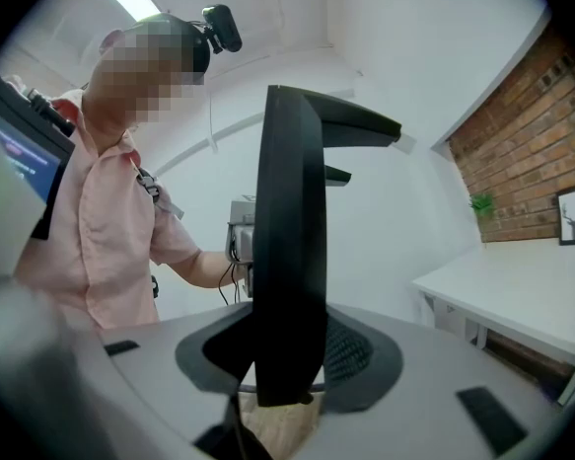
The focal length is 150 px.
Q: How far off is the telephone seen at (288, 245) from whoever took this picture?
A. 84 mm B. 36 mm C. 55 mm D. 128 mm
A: A.
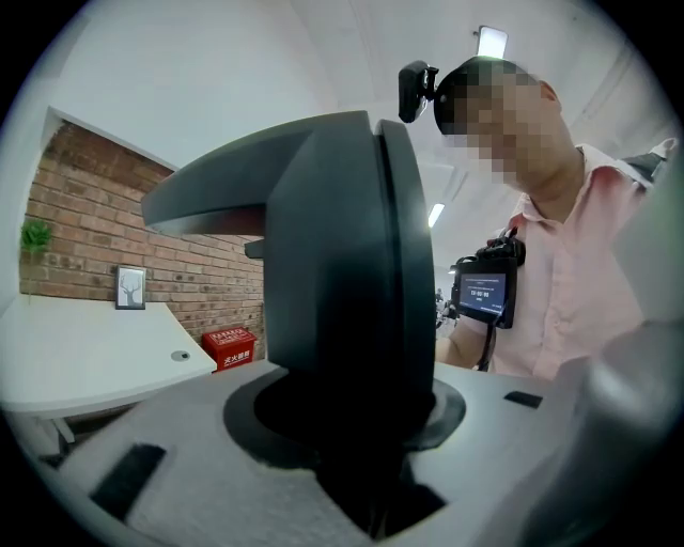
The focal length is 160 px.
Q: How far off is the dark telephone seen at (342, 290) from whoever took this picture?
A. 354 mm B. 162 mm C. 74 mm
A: C.
